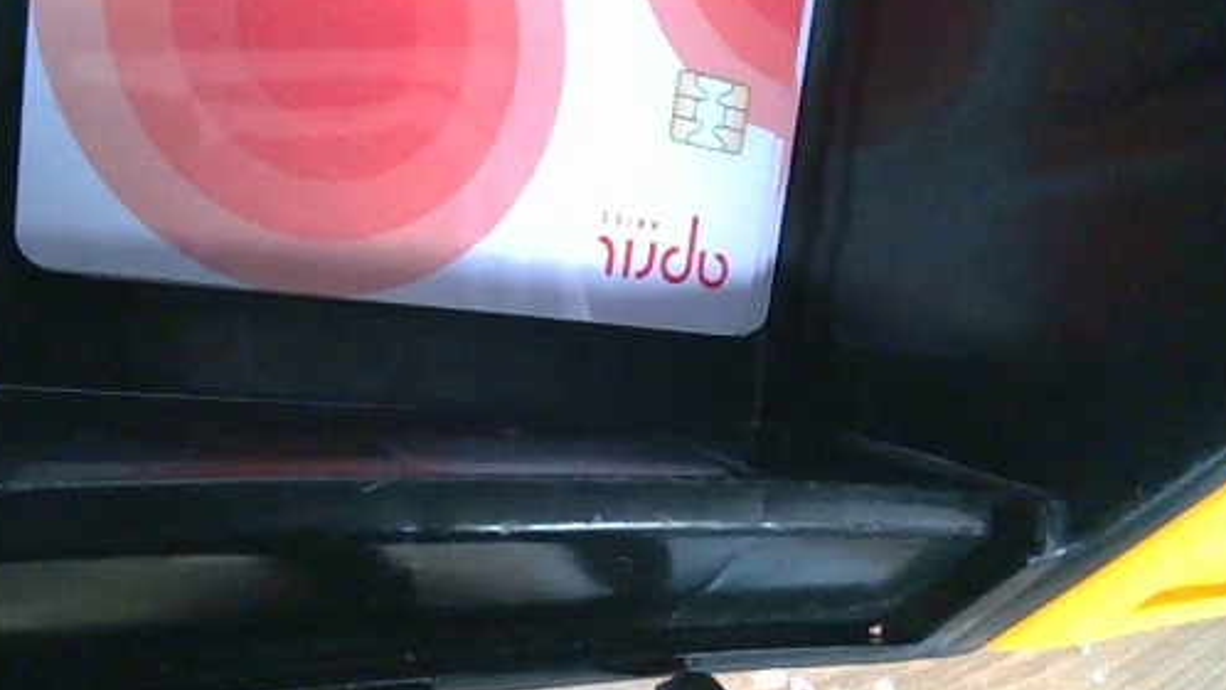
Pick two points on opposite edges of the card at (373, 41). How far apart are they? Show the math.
Actual span ≈ 8.7 cm
Edges: (31, 9), (798, 82)
Span in the image = √((798 − 31)² + (82 − 9)²) = 770 px
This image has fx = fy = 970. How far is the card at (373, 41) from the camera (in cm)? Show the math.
Distance = focal length × actual span / span in the image = 970 × 8.7 / 770 = 11.0 cm
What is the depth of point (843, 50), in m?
0.12
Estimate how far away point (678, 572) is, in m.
0.09
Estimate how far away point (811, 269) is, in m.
0.12
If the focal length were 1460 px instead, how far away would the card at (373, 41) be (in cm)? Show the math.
Distance = focal length × actual span / span in the image = 1460 × 8.7 / 770 = 16.5 cm
